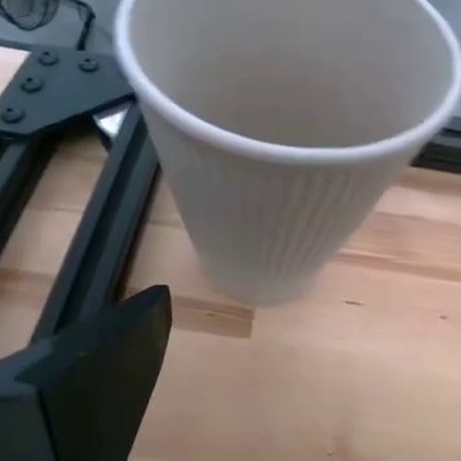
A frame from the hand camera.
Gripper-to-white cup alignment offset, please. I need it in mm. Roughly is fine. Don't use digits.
Left five millimetres and up fifty-three millimetres.
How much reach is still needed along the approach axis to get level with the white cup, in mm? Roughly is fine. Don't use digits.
Fifty-two millimetres.
